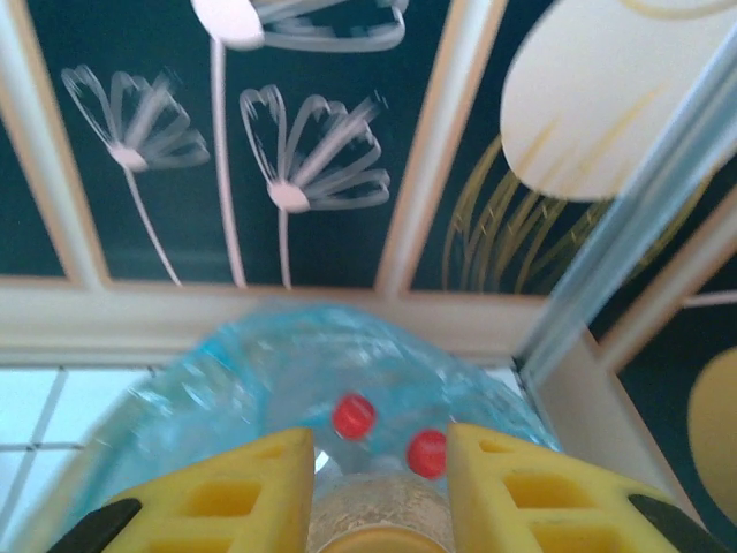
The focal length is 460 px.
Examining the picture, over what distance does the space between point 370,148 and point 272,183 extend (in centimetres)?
10.2

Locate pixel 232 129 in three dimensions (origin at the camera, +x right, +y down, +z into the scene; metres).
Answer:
(-0.121, -0.135, 0.403)

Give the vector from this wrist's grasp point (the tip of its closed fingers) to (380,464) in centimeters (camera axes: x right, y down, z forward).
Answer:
(0.7, 9.6, 22.9)

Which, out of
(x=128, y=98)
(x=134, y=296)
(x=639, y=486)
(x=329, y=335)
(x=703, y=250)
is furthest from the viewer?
(x=134, y=296)

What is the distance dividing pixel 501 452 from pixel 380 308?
52.9 centimetres

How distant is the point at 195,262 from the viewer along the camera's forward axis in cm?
50.9

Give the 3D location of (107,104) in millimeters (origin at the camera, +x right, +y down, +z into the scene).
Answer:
(-216, -147, 374)

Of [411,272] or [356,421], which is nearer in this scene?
[356,421]

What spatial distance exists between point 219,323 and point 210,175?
221 mm

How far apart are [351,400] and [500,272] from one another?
0.331m

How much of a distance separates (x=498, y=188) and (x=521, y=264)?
0.131 metres

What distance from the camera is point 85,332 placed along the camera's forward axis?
1.861ft

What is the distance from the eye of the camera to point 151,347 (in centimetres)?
58.8

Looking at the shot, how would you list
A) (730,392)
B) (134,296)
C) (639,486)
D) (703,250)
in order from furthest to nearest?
(134,296)
(703,250)
(730,392)
(639,486)

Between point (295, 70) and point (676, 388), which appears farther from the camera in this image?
point (676, 388)

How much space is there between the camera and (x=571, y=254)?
572mm

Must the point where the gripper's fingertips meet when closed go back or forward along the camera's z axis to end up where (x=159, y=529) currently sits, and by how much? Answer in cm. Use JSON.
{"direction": "back", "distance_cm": 3.6}

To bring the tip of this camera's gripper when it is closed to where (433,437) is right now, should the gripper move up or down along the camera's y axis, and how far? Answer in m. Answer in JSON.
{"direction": "down", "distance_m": 0.068}

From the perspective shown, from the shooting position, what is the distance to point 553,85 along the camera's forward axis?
40.8cm

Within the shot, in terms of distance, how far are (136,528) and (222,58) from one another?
0.378 metres

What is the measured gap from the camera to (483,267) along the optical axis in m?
0.571

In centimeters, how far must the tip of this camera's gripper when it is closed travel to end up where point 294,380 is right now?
21.6

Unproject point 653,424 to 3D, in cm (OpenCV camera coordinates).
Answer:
(31.9, 16.0, 50.3)

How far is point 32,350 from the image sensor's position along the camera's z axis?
0.557 metres

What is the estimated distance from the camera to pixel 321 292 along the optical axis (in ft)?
1.866

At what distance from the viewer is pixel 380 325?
32.2 centimetres
